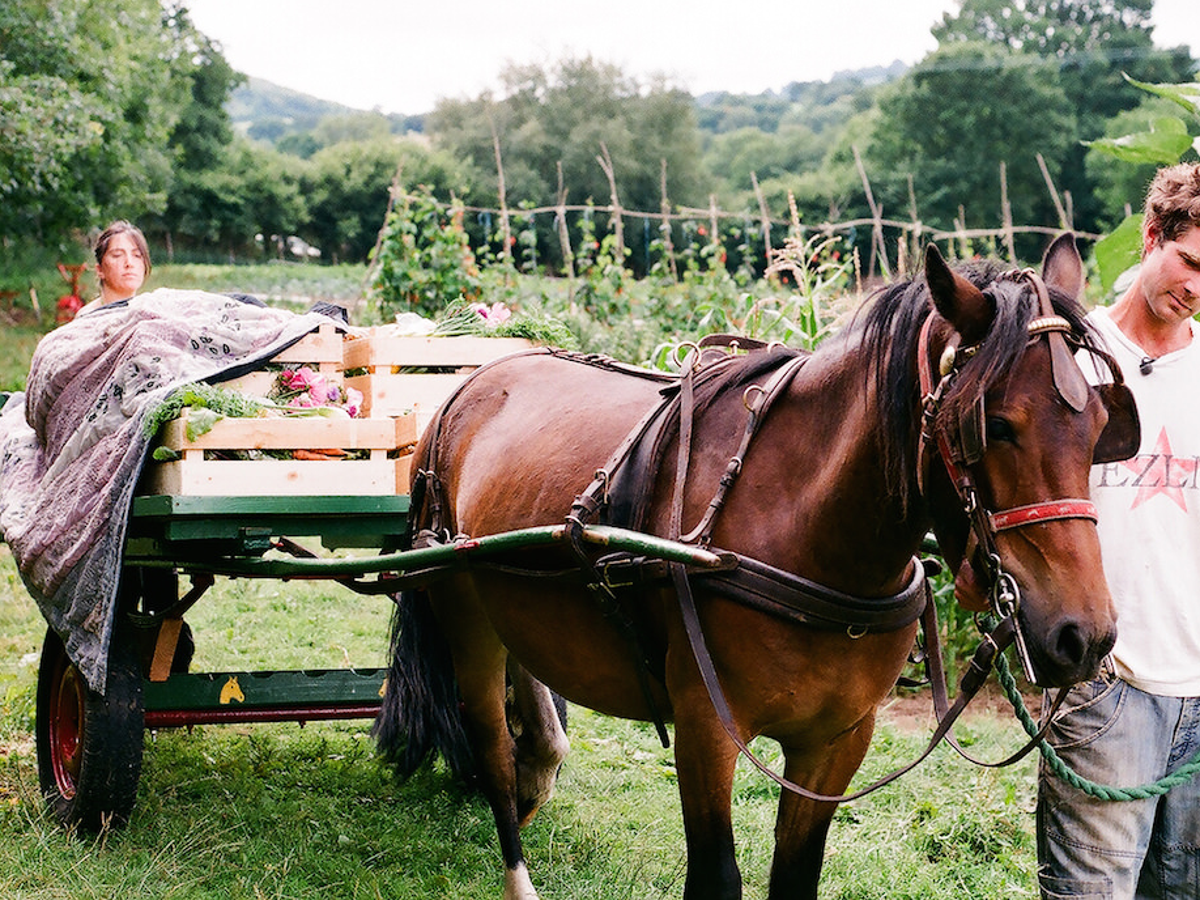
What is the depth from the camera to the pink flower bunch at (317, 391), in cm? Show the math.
Opposite edges: (274, 384), (362, 397)
True size across the view ≈ 30.5 cm
Apparent size = √((362 − 274)² + (397 − 384)²) = 89 px
Focal length ≈ 1190 px
Depth = focal length × true size ÷ apparent size = 1190 × 30.5 ÷ 89 = 407.8 cm
